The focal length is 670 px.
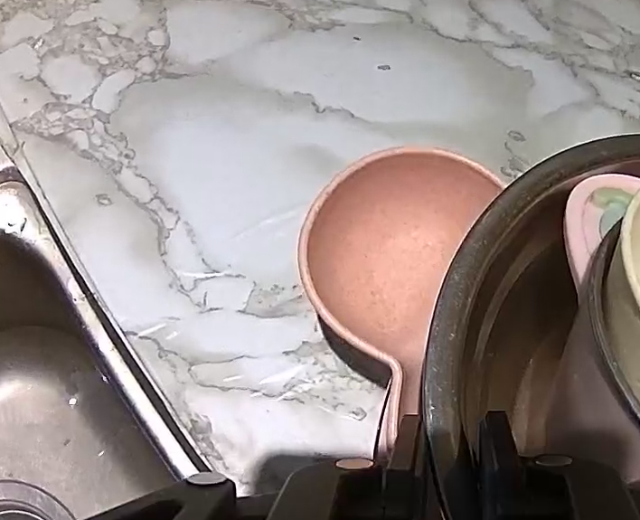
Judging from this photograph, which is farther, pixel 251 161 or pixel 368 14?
pixel 368 14

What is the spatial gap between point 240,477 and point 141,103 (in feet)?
0.58

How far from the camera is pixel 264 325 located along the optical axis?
261 mm

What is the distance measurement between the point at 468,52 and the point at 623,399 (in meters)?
0.25

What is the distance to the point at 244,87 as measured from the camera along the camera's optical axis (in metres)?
0.31

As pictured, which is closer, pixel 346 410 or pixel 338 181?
pixel 338 181

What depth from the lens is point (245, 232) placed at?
0.914ft

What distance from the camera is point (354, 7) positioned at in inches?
13.46

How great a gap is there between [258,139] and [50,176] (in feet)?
0.32

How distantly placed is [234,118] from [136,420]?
0.14 m

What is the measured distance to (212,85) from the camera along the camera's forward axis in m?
0.32

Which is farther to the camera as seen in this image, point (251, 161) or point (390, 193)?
point (251, 161)

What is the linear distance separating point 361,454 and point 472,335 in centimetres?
10.5

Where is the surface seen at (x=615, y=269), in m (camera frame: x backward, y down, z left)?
(-0.130, 0.002, -0.061)

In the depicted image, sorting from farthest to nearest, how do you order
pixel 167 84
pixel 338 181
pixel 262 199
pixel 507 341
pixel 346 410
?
pixel 167 84 > pixel 262 199 > pixel 346 410 > pixel 338 181 > pixel 507 341

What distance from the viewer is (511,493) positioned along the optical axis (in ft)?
0.32

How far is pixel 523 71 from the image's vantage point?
325mm

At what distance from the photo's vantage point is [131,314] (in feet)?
0.86

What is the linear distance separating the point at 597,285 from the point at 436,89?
0.20 m

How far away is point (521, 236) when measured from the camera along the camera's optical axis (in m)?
0.16

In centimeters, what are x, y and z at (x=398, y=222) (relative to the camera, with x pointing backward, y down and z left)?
(-22.4, -1.2, -2.6)

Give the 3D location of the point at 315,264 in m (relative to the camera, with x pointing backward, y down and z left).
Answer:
(-0.208, 0.001, 0.001)

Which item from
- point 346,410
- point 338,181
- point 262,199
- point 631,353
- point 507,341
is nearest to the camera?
point 631,353
